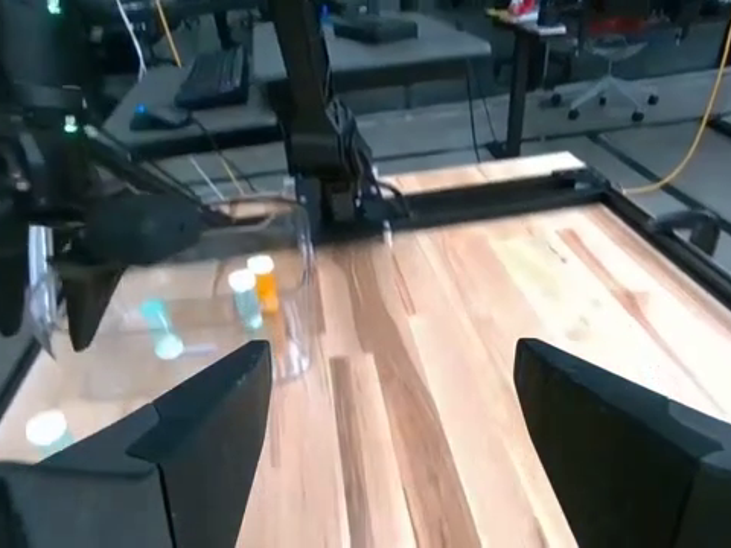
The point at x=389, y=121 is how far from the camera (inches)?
It's 139.6 inches away.
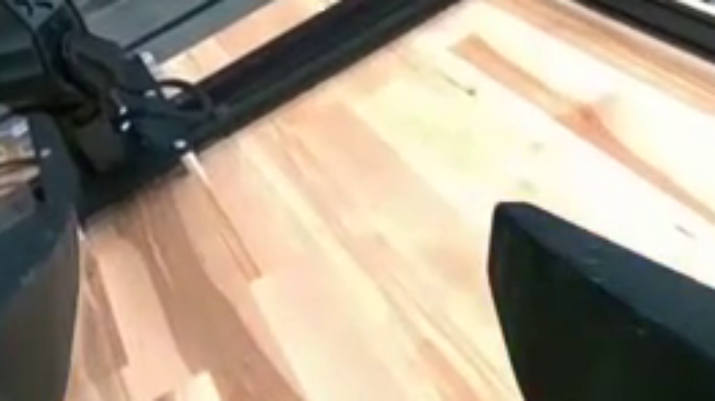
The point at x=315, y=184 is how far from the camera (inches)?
It's 24.9 inches away.
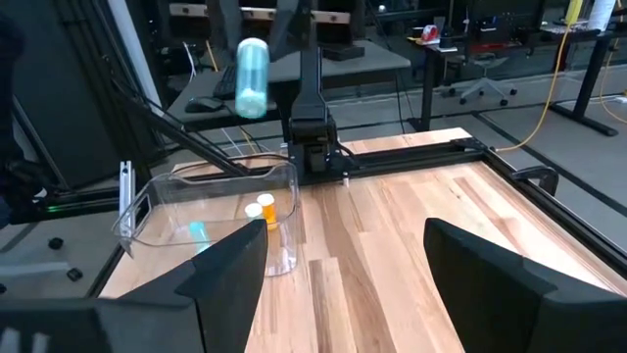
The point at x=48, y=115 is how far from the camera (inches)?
It's 92.5 inches away.
